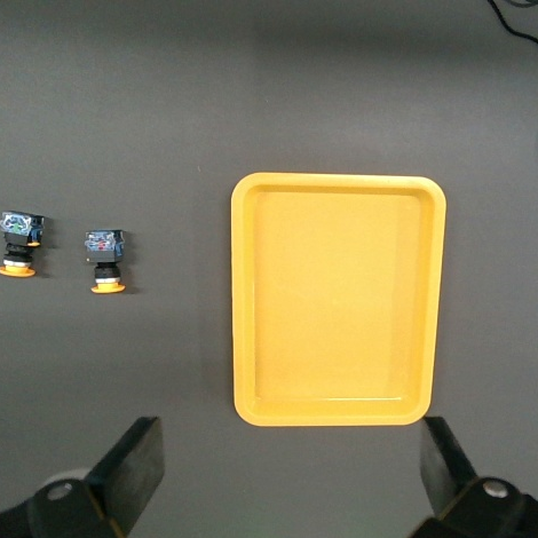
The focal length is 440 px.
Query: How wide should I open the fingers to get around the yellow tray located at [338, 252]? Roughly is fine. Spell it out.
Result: Two hundred sixty-four millimetres.
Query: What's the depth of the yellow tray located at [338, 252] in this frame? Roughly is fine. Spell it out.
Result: Five hundred eighty-two millimetres.
